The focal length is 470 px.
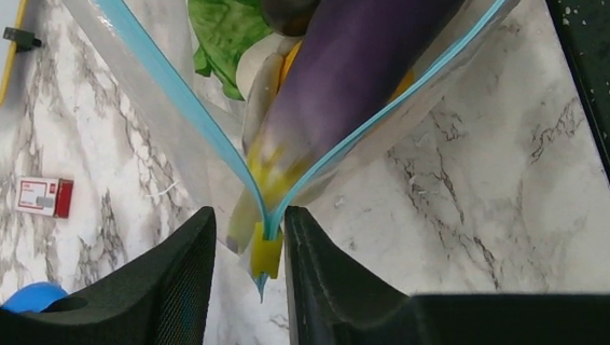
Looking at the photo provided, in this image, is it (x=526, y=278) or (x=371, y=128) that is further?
(x=526, y=278)

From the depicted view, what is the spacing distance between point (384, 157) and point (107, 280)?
24.2 centimetres

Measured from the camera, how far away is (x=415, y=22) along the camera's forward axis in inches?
6.37

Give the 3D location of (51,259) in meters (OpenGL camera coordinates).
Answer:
(-0.254, -0.087, -0.450)

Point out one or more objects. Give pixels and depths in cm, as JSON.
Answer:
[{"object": "purple eggplant", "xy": [372, 36], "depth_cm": 15.8}, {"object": "green lettuce", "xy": [225, 14], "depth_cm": 22.8}, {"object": "yellow slider", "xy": [265, 250], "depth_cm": 13.6}, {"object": "light-blue zipper", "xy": [149, 55], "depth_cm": 11.6}]

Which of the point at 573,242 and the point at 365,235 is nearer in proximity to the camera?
the point at 573,242

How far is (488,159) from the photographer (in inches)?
11.10

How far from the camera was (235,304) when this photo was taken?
1.139ft

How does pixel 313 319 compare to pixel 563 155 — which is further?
pixel 563 155

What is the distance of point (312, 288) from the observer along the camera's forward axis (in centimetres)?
8.6

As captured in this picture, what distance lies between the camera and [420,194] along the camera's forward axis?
297 millimetres

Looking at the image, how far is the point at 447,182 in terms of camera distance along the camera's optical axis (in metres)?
0.291

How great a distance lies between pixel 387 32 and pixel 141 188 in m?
0.308

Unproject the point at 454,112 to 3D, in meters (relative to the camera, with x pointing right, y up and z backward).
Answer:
(0.092, 0.037, -0.294)

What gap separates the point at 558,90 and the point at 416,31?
0.149 metres

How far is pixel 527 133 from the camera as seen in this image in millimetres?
274

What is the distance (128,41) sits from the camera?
115 mm

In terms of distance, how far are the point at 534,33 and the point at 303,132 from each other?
197 mm
